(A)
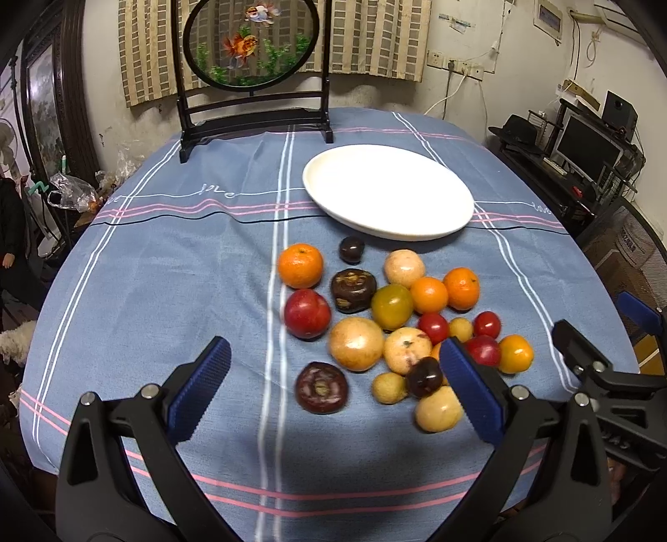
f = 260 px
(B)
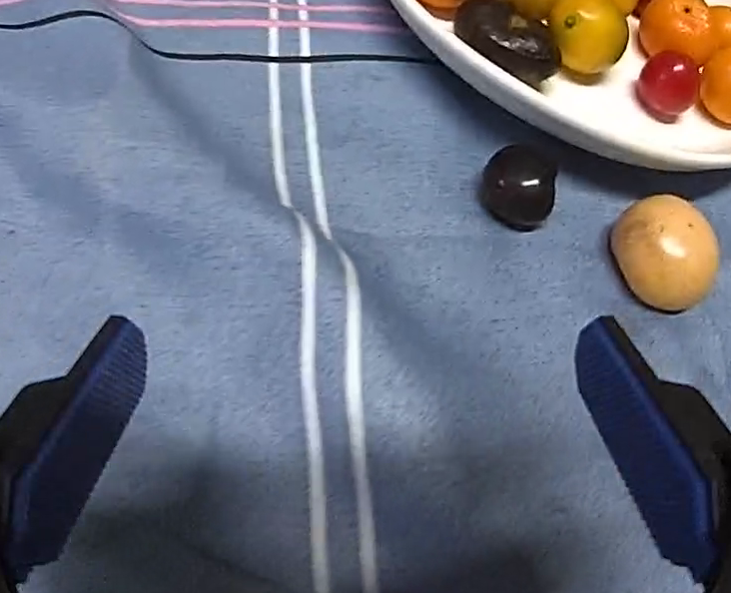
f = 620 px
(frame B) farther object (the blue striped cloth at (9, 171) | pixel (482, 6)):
Pixel (482, 6).
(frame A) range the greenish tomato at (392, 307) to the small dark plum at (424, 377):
7.2 centimeters.
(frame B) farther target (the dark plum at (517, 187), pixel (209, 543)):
The dark plum at (517, 187).
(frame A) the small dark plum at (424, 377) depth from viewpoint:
16.2 centimeters.
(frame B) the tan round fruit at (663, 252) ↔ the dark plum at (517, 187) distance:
6.0 centimeters.
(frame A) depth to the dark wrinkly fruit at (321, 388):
17.7 centimeters.
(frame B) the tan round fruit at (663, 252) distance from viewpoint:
20.5 centimeters.
